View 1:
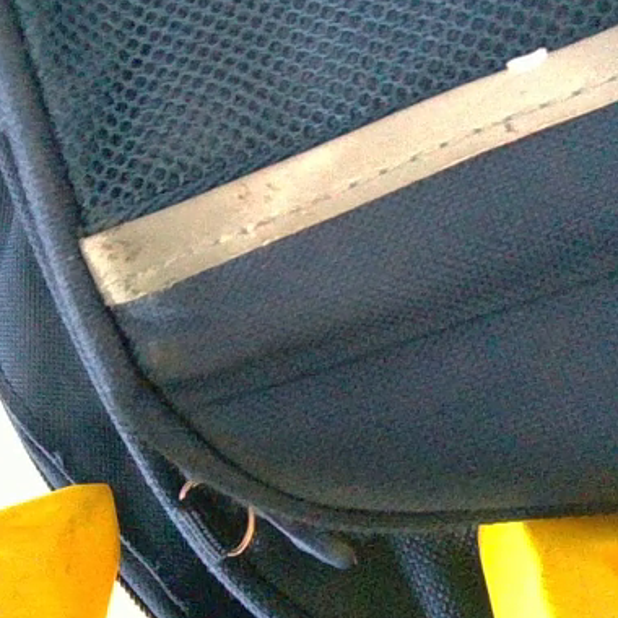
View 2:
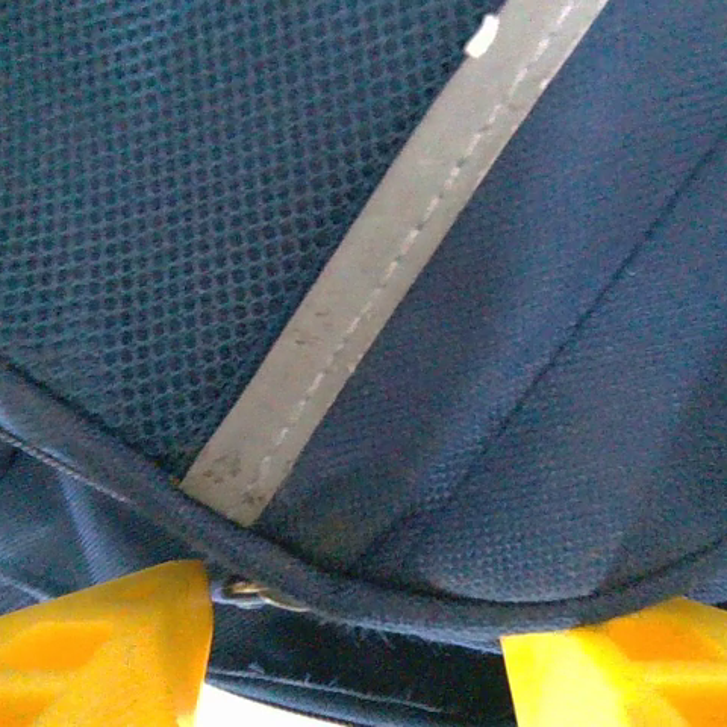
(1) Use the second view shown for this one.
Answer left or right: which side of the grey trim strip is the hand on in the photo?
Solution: left
